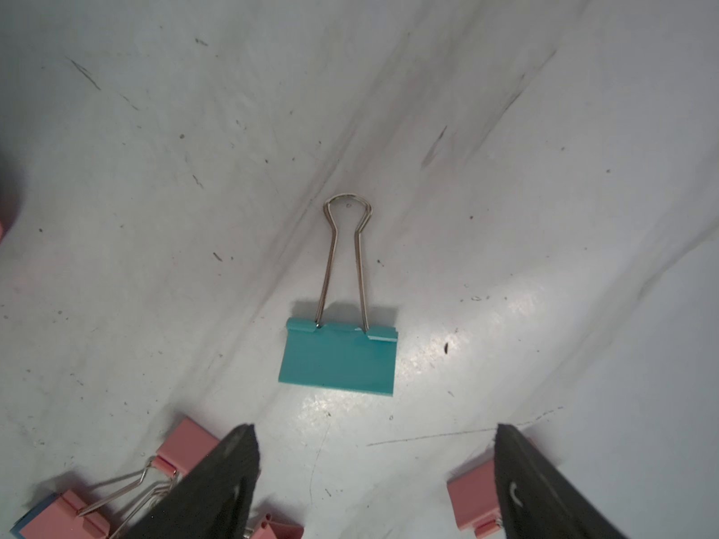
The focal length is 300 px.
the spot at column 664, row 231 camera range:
0.115 metres
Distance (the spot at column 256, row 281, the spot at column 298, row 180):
0.047 metres
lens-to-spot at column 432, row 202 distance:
0.124 metres
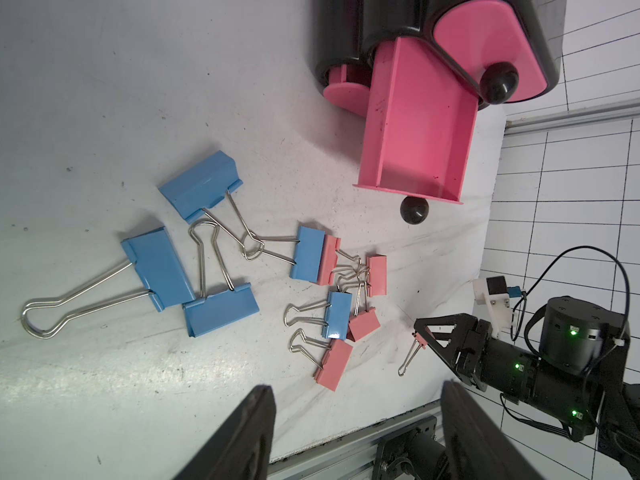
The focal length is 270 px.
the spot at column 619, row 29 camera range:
0.442 metres
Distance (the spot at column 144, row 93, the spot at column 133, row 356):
0.166 metres
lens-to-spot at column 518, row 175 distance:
0.723 metres
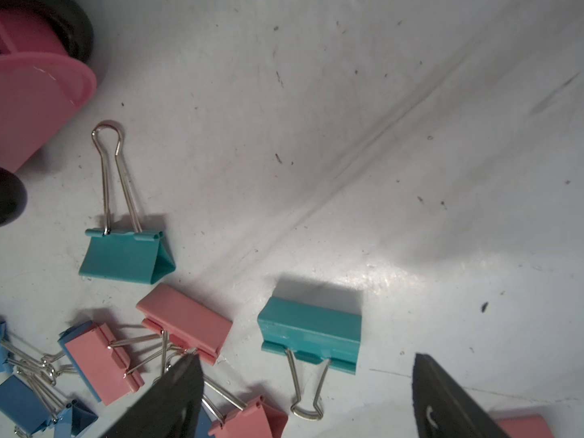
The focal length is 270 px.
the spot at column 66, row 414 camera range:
0.237 metres
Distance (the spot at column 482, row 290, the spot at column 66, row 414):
0.320 metres
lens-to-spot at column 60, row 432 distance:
0.241 metres
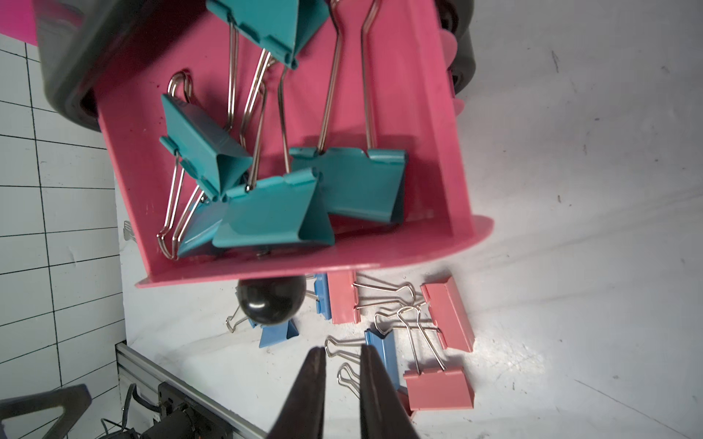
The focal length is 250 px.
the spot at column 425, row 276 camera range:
0.208 metres
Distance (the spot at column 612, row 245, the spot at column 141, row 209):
0.280 metres
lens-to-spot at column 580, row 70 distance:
0.156 metres
